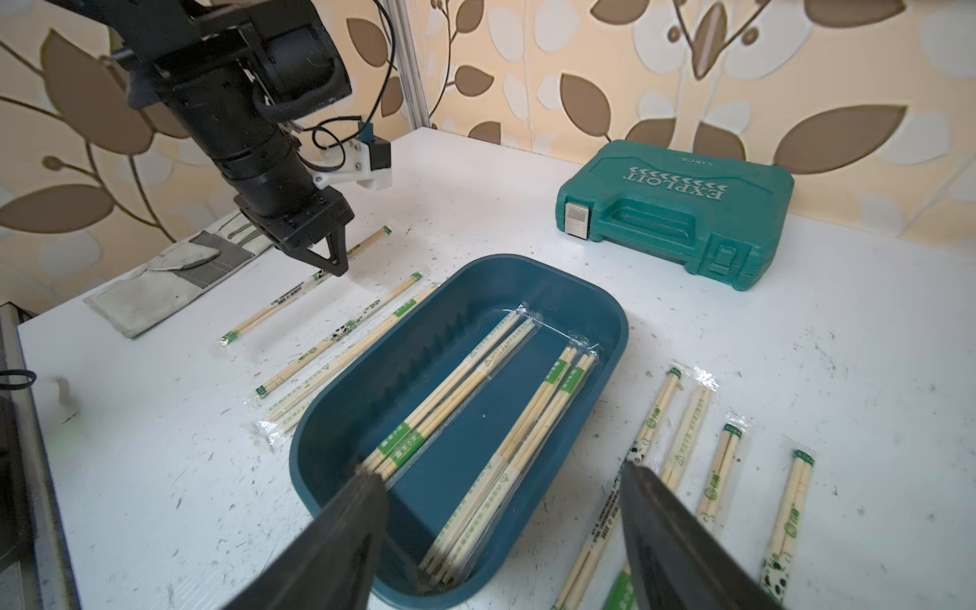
Direction check: does moving the smooth plastic tray at x=374, y=395 to the green tool case at x=689, y=208 mean going left or right in the image?
right
On screen, relative to the smooth plastic tray at x=374, y=395, is the green tool case at x=689, y=208 up or down?
up
